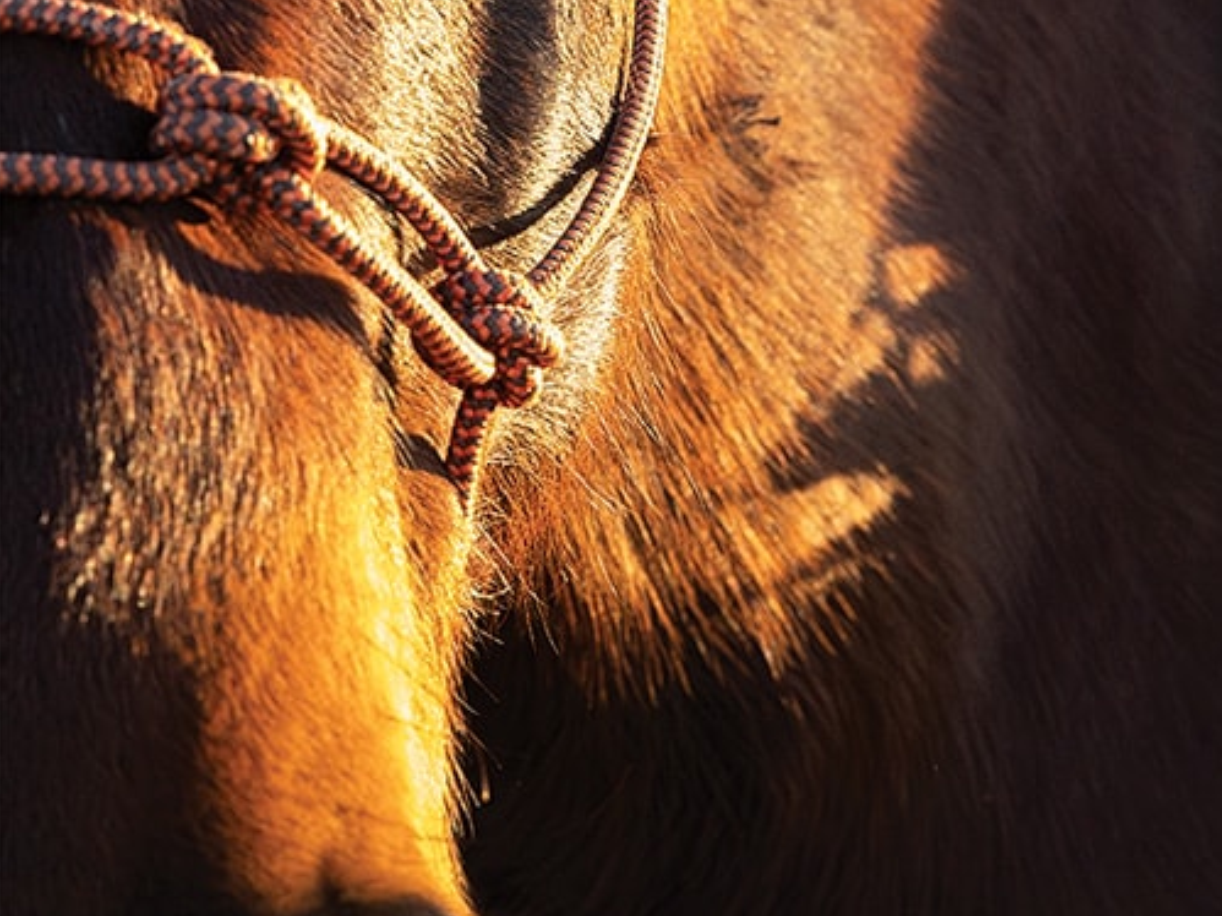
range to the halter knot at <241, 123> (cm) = 109
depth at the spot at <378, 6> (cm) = 115
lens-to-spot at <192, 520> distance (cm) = 108
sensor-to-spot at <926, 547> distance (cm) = 138
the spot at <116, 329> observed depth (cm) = 108
